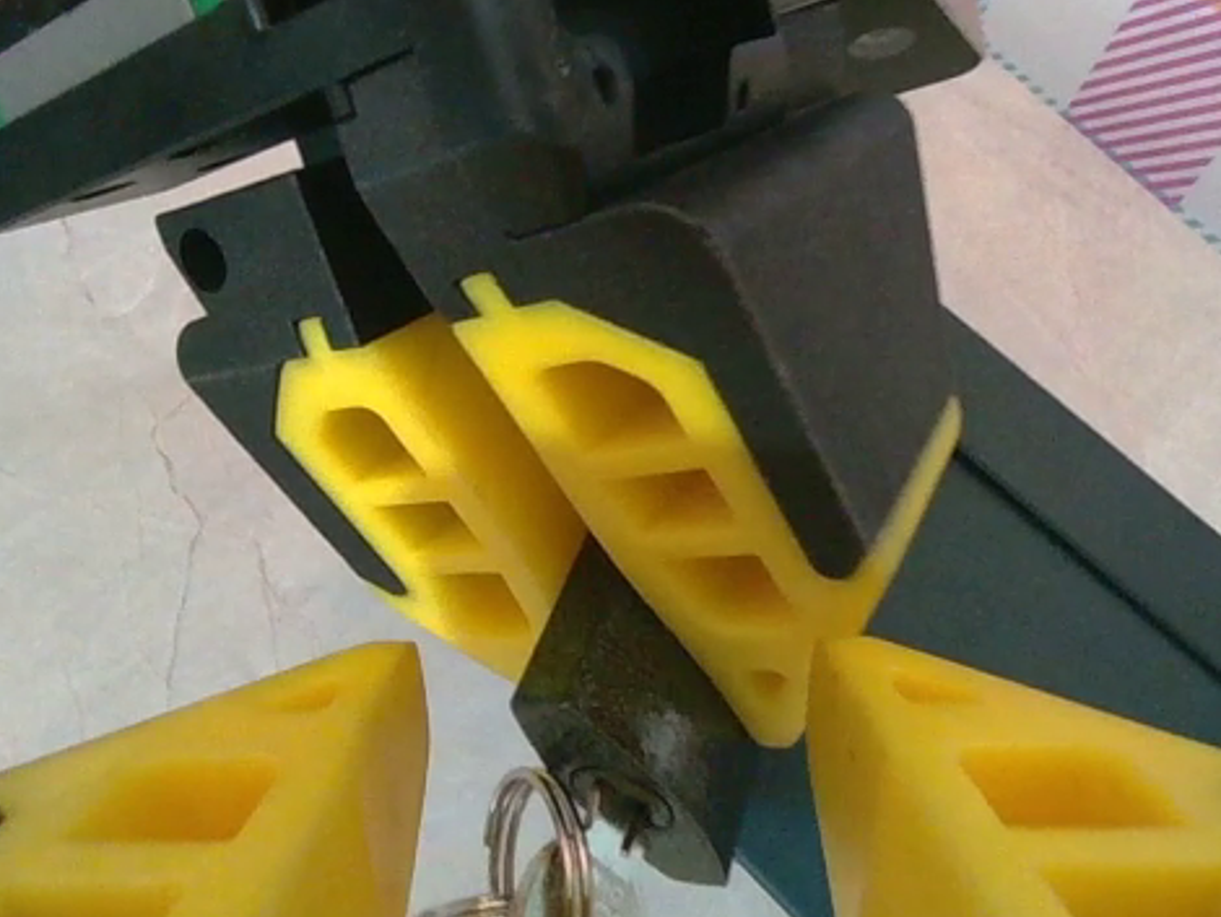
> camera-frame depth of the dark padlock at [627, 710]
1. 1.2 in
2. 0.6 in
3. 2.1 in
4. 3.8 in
4
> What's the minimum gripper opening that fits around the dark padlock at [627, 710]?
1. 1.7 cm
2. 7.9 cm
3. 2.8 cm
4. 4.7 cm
1
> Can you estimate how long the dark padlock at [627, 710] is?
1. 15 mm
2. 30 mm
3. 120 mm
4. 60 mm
2
